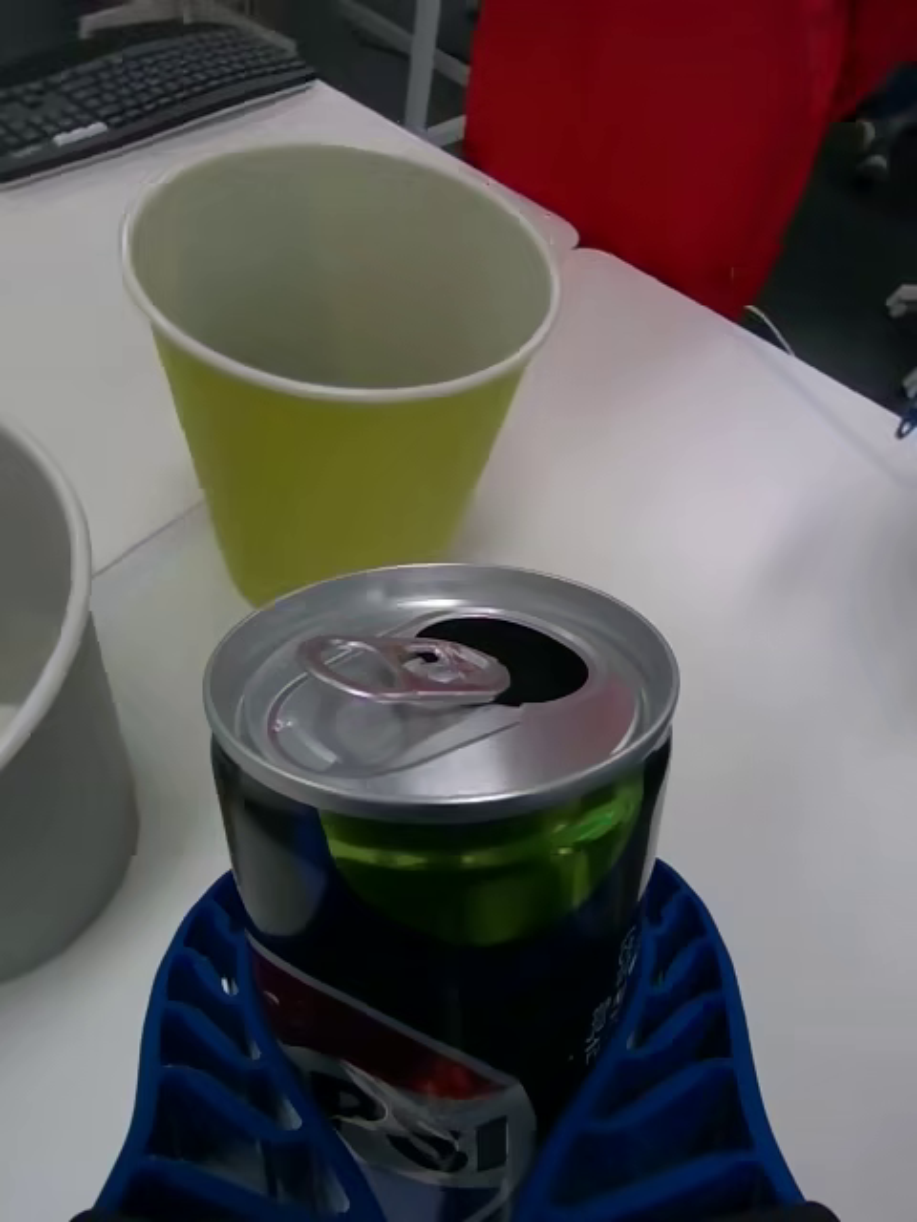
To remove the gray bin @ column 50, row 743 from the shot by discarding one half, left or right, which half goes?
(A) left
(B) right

(A) left

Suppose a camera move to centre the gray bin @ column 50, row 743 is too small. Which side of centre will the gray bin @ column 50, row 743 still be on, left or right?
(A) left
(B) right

(A) left

